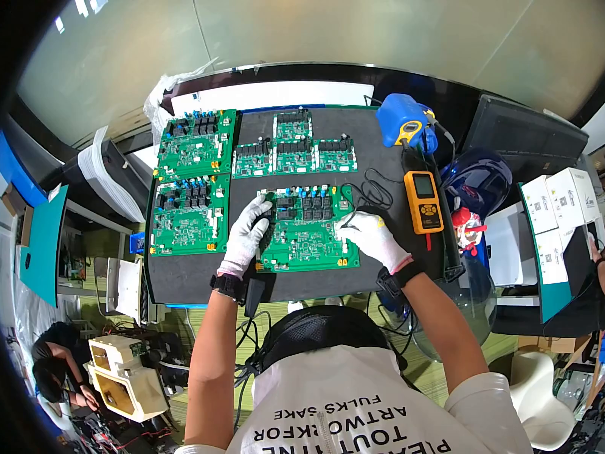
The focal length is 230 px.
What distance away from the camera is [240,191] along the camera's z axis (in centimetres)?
49.1

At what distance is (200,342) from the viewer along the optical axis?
286mm

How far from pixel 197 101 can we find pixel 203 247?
0.683m

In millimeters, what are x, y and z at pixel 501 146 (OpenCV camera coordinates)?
(865, -374, 704)

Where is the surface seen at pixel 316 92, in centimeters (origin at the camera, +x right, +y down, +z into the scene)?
(3.3, -51.5, 78.4)

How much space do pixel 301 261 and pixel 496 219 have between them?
3.679 feet

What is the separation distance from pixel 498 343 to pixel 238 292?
5.963ft

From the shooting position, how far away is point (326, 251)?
0.454m

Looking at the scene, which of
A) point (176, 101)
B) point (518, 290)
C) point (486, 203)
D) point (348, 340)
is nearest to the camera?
point (348, 340)

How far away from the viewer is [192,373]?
254 millimetres

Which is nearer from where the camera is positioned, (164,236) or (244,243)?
(244,243)

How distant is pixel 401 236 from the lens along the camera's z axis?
1.510 feet

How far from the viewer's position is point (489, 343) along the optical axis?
3.585 ft

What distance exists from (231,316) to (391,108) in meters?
0.535

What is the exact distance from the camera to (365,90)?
0.745m

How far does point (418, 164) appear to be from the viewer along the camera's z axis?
1.633 feet

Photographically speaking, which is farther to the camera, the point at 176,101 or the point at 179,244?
the point at 176,101

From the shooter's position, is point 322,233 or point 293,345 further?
point 322,233

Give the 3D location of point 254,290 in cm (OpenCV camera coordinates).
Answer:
(-8.5, 10.9, 38.9)

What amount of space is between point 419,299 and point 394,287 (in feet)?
0.191

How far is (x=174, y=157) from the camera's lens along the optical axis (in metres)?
0.480

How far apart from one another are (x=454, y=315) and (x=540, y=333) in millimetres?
1136

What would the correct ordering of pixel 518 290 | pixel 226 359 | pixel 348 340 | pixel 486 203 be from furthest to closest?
pixel 518 290 → pixel 486 203 → pixel 348 340 → pixel 226 359
